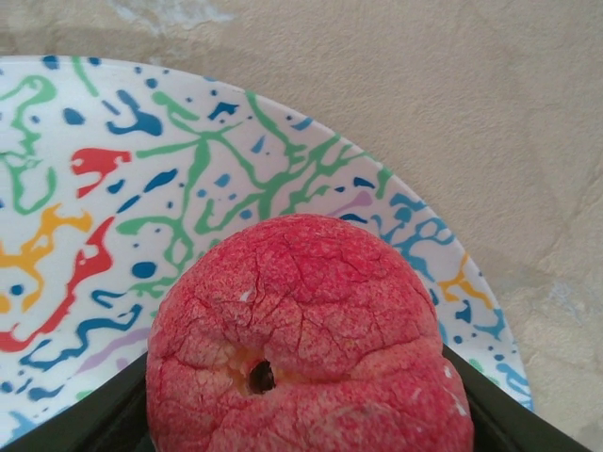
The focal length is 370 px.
Between the red fruit seen at column 306, row 340 and the point at column 154, row 206, which is at greater depth?
=> The point at column 154, row 206.
How far is the point at column 456, row 100 from where the picture was taken? [millimeters]
=> Around 112 mm.
The red fruit seen at column 306, row 340 and the point at column 194, row 320: distance? [millimeters]
=> Close to 21 mm.
Q: distance between the point at column 505, row 272 and the point at column 134, row 231? [millimeters]
=> The distance is about 114 mm.
